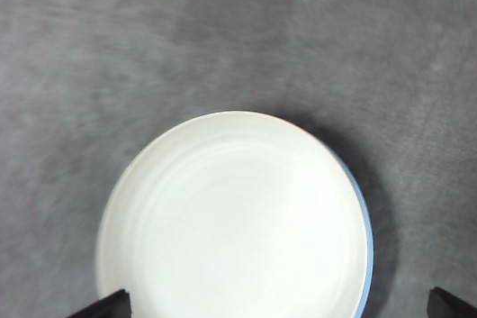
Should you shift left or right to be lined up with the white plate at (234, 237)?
Left for the white plate at (234, 237).
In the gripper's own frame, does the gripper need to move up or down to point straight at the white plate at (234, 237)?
The gripper should go down.
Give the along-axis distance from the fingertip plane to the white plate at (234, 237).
Roughly 16.9 cm ahead of the tips.
